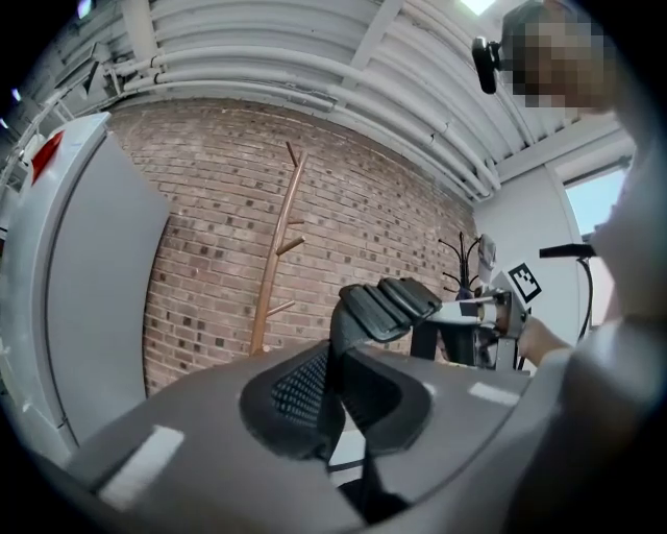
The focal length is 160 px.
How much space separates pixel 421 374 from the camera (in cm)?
5.4

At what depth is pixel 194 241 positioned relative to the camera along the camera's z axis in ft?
2.022

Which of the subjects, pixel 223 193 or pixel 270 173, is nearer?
pixel 223 193

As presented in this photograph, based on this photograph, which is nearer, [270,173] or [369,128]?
[270,173]

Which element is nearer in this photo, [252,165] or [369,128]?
[252,165]

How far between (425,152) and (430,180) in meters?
0.298

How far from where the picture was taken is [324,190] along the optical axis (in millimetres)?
875

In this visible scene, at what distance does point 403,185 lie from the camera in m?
1.119

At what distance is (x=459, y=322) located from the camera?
158mm

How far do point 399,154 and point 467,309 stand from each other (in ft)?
5.079

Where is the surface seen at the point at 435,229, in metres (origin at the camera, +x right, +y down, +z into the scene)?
(0.871, -0.304, 1.165)

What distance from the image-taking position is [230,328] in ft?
2.059

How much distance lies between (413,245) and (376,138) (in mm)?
972

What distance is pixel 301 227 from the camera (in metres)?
0.802

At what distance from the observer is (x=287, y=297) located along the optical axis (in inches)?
28.84

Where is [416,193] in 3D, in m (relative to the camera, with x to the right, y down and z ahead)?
(0.712, -0.611, 1.157)

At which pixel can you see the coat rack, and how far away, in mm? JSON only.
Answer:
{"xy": [273, 262], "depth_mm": 426}

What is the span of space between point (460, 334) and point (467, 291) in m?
0.844
